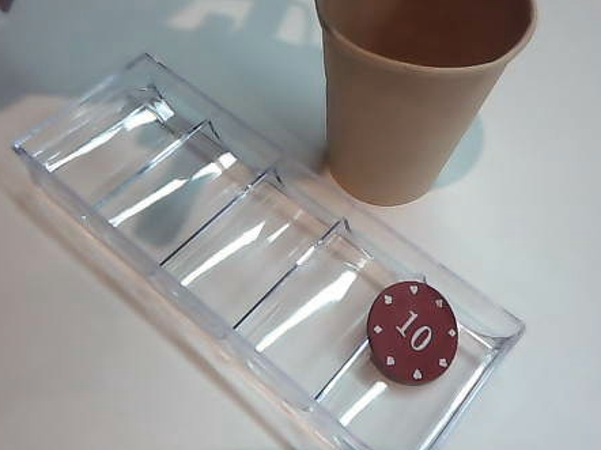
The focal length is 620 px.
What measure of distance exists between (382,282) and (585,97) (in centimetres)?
15.5

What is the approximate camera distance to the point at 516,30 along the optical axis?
21.9 cm

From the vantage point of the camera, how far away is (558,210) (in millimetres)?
284

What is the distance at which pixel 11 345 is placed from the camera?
23.8 centimetres

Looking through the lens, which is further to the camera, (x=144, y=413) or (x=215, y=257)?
(x=215, y=257)

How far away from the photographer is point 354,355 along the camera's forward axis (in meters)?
0.242

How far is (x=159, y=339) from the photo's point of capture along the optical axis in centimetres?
24.2

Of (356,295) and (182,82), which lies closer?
(356,295)

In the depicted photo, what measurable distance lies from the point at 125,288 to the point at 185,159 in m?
0.069

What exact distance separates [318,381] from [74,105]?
0.583 feet

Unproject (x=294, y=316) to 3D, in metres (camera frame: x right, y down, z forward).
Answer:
(-0.002, 0.037, 0.250)

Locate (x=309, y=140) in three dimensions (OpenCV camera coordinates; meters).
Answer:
(0.004, -0.041, 0.297)

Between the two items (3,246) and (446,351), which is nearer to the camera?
(446,351)

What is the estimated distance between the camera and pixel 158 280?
0.255m

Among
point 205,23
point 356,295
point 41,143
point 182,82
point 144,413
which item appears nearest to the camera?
point 144,413

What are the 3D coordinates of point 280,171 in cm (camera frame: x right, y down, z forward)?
(-0.9, -2.5, 28.7)

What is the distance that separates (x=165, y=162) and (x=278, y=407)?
12.4cm

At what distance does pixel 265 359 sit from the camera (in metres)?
0.240

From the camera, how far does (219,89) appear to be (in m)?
0.312

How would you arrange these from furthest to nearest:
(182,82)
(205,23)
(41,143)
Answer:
1. (205,23)
2. (182,82)
3. (41,143)

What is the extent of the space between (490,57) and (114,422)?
0.638 ft

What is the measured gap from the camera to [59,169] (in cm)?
28.2

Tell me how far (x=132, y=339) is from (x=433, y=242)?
13.3 cm
